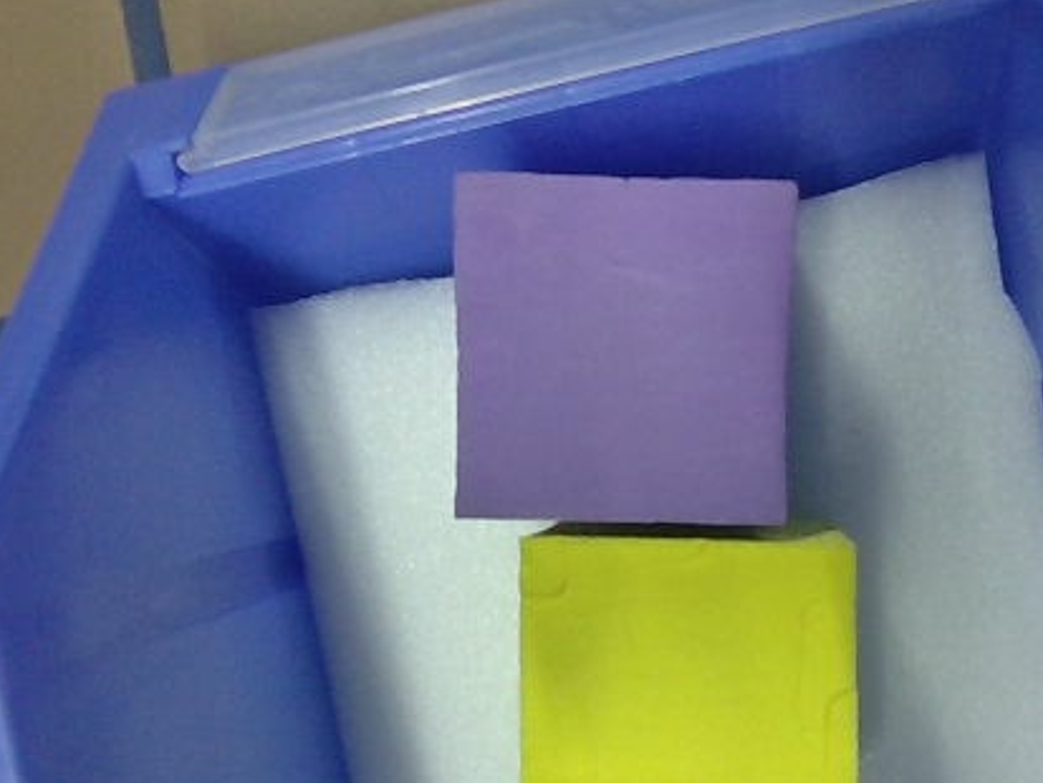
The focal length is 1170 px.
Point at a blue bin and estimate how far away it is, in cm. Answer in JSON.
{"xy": [112, 625], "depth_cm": 19.5}
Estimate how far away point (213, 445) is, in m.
0.240
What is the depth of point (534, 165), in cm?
24.1
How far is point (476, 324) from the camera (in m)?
0.204
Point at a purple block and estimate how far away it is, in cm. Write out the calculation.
Location: (622, 301)
Opposite edges: (617, 522), (626, 181)
Span in pixels = √((626 − 617)² + (522 − 181)²) = 341 px
Real span ≈ 5.9 cm
Depth = focal length × real span ÷ span in pixels = 1170 × 5.9 ÷ 341 = 20.2 cm
